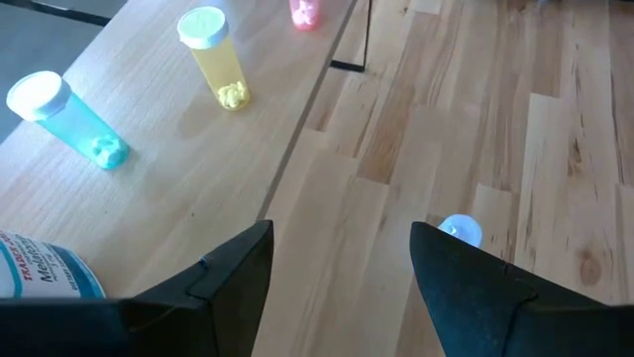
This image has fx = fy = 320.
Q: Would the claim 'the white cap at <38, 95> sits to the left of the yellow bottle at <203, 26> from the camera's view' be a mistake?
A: no
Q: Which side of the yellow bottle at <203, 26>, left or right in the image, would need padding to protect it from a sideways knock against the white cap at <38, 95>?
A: left
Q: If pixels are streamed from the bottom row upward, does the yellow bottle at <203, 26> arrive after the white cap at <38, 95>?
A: yes
